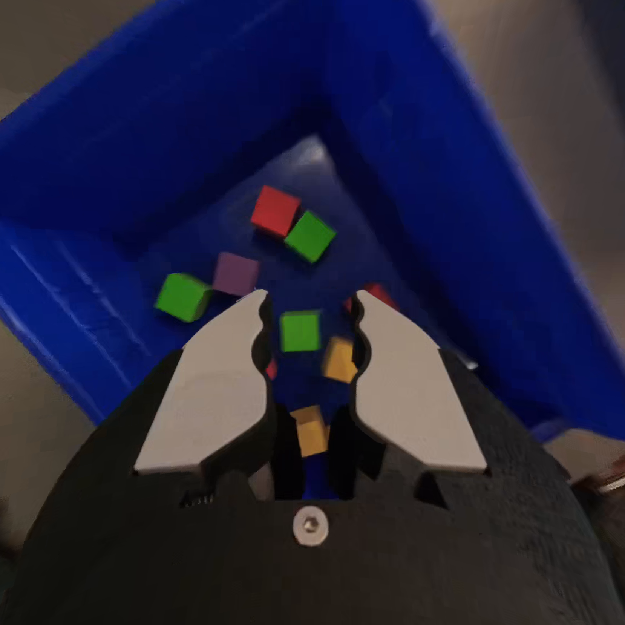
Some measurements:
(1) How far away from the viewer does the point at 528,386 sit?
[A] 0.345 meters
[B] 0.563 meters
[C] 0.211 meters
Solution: [C]
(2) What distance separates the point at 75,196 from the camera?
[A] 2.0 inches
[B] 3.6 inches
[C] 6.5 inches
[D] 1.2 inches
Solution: [C]
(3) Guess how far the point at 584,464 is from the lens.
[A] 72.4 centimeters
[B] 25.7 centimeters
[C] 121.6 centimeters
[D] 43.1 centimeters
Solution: [B]
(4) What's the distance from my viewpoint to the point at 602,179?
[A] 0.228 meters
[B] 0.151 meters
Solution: [A]
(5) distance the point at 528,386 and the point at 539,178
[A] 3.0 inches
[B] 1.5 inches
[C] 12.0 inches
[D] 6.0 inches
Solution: [D]
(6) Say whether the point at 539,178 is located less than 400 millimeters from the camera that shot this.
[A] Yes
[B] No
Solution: [A]
